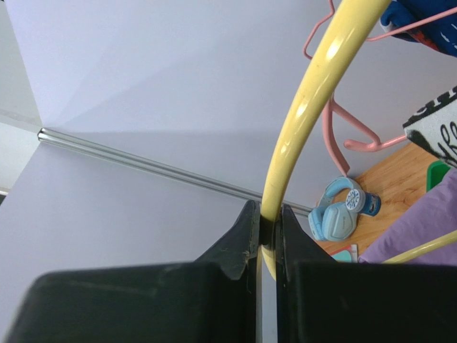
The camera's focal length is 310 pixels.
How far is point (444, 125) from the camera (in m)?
0.17
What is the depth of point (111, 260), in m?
0.88
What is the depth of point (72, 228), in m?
0.87
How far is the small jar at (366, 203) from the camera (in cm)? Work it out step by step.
Actual size ~ 9.3 cm
Opposite edges: (346, 197), (380, 208)
Size in the image = sqrt((380 - 346)**2 + (208 - 197)**2) = 36 px
Distance from the camera = focal length * actual size / size in the image = 310 * 9.3 / 36 = 80.1 cm
